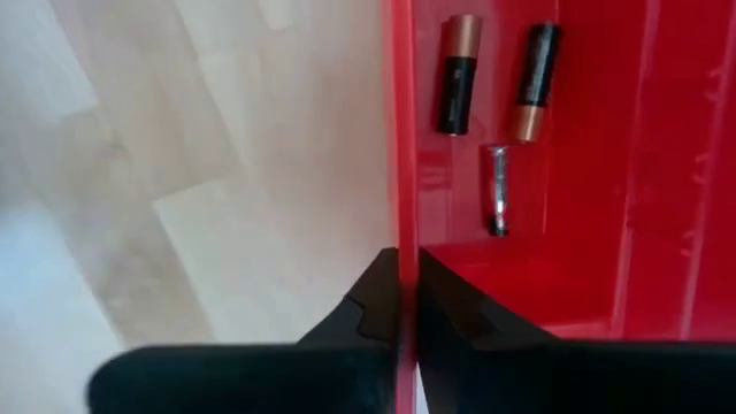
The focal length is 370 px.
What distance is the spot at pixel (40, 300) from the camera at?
191 mm

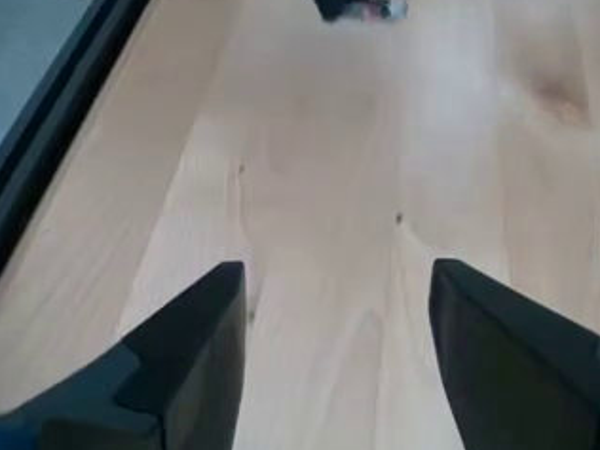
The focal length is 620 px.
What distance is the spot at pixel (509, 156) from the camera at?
290 mm

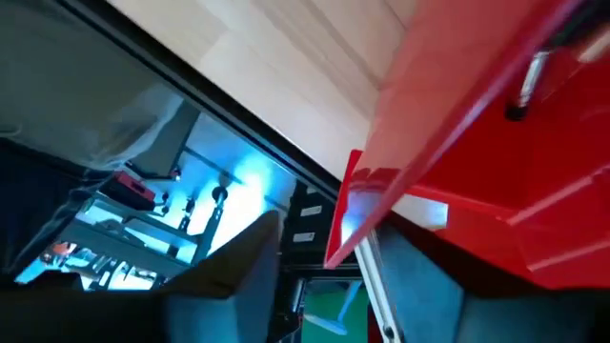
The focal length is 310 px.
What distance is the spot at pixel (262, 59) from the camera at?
177 mm

